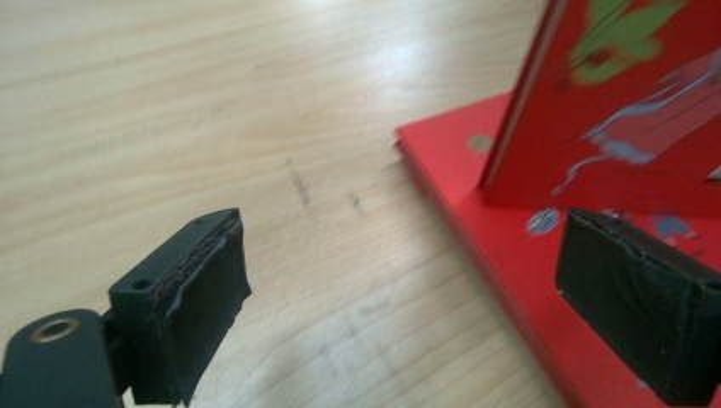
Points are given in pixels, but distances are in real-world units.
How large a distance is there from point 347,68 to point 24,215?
18.2 centimetres

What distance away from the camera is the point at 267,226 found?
0.165m

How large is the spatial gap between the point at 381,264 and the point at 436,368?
4.5cm

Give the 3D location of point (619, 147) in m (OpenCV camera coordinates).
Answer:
(0.087, -0.019, 0.124)

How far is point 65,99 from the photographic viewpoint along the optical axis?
20.7 centimetres

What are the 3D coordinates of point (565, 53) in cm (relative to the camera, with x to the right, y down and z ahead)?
(5.7, -4.2, 10.2)

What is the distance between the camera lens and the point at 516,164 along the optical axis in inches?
5.25

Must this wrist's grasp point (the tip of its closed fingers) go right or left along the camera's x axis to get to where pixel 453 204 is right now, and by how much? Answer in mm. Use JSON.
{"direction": "right", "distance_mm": 28}

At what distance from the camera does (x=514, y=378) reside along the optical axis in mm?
134

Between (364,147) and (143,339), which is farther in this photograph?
(364,147)

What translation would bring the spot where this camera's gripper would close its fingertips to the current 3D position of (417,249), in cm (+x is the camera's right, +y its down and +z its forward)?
(1.5, 1.2, 4.9)

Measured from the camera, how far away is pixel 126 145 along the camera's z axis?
18.9cm

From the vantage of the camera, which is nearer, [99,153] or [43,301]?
[43,301]

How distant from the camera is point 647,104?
11.1 centimetres

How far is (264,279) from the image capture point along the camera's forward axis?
151mm

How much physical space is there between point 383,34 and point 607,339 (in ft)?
0.767

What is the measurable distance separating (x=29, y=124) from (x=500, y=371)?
25.8cm

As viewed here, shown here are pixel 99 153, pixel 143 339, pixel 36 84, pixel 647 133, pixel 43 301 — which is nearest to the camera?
pixel 143 339

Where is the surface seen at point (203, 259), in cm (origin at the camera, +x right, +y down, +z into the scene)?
(-3.2, 1.1, 7.4)

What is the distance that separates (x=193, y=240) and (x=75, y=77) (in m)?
0.215

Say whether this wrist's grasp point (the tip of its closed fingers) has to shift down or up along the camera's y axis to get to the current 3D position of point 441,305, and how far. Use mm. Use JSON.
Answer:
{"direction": "down", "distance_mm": 33}

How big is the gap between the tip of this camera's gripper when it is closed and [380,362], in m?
0.055

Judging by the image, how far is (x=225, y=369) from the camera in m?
0.132

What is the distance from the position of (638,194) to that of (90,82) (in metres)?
0.285

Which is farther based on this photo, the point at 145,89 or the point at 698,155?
the point at 145,89

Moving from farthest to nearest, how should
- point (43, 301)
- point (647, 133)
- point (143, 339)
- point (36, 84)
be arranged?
point (36, 84) > point (43, 301) > point (647, 133) > point (143, 339)

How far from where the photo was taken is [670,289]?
62 mm
